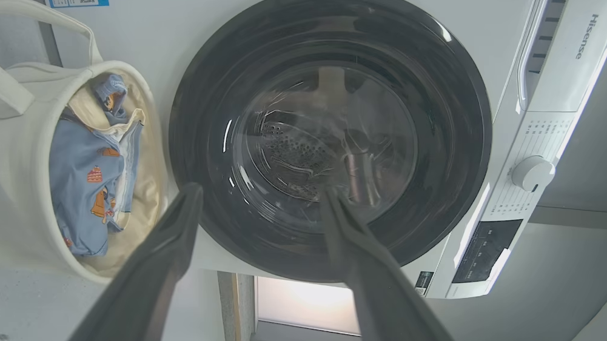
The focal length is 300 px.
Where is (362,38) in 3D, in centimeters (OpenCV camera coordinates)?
(7.8, -17.7, 40.9)

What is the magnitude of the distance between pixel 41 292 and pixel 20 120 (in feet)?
1.373

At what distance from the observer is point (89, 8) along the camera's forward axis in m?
0.409

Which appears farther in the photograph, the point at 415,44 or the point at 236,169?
the point at 236,169

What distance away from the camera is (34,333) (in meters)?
0.491

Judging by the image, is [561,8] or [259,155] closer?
[561,8]

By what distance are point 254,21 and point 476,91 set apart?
304 mm

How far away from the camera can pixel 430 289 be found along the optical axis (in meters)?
0.629

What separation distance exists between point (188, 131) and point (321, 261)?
334 mm

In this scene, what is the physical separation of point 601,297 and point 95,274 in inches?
83.57

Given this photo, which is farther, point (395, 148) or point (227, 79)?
point (395, 148)

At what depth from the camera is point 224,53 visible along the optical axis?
0.405 meters

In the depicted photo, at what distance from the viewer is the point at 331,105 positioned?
50.1 centimetres

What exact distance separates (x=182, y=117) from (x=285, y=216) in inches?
10.35

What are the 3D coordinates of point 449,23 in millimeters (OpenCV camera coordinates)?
(189, -191, 405)

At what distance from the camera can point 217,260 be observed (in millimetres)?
648

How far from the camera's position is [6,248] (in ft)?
1.097

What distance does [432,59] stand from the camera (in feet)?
1.327

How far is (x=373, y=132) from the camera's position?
51.2 centimetres

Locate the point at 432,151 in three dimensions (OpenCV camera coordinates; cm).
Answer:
(19.3, -2.9, 48.1)

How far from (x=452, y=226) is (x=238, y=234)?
1.183 ft
